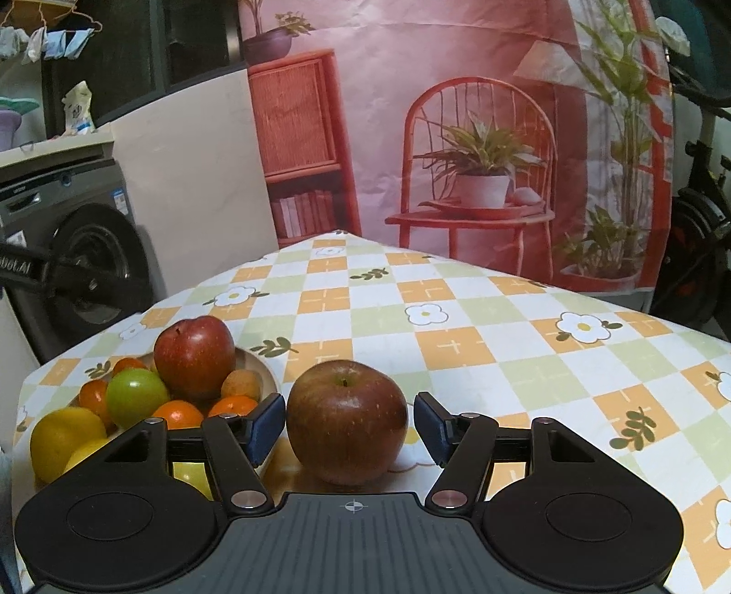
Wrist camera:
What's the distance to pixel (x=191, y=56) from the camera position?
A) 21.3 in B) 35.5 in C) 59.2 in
B
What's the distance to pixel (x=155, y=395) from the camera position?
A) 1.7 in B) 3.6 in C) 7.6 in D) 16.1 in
C
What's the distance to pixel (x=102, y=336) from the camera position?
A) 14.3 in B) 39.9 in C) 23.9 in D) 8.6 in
A
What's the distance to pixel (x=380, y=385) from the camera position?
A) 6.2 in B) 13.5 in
A
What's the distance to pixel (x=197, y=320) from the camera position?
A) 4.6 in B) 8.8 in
B
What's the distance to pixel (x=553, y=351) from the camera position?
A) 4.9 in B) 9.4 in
B
